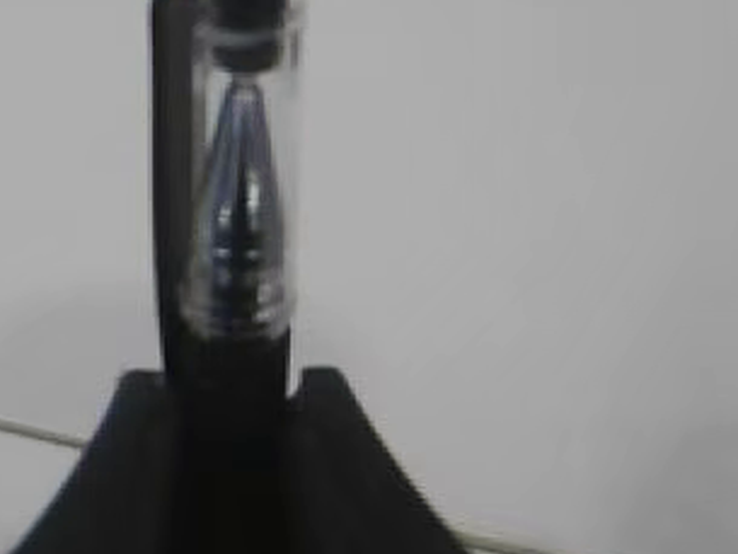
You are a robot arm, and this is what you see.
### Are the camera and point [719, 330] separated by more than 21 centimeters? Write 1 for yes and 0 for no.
1

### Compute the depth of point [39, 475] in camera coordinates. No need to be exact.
approx. 29 centimeters

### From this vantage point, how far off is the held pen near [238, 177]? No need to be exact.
approx. 11 centimeters

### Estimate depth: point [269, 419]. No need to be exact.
approx. 11 centimeters

